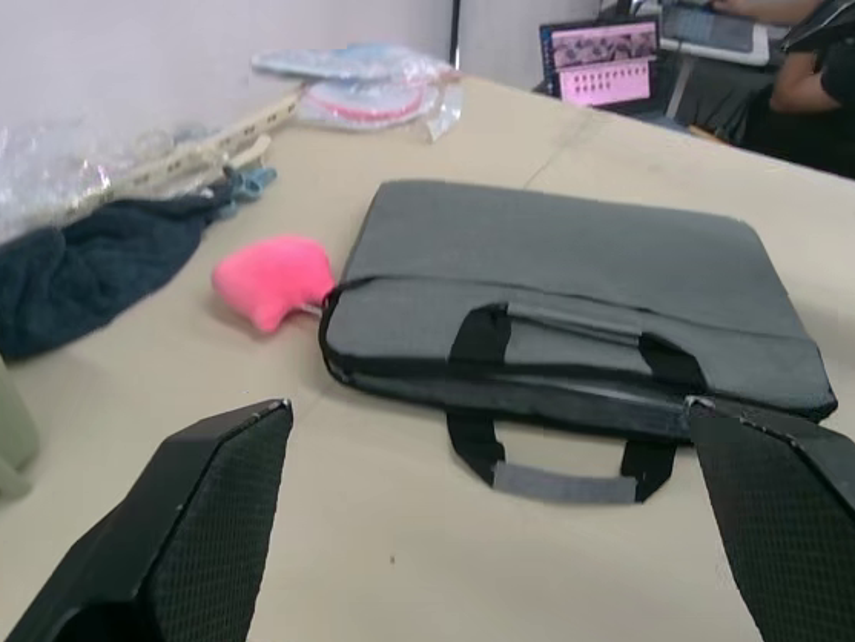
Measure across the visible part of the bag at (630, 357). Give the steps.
Physical span ≈ 37.6 cm
Edge pixels: (322, 318), (828, 382)
Span in the image = √((828 - 322)² + (382 - 318)²) = 510 px
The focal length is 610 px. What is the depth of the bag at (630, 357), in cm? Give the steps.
Depth = focal length · physical span / span in the image = 610 · 37.6 / 510 = 45.0 cm
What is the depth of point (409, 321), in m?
0.46
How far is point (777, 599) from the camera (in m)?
0.08
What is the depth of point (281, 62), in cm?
94.5
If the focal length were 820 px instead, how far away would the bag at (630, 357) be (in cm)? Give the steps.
Depth = focal length · physical span / span in the image = 820 · 37.6 / 510 = 60.5 cm
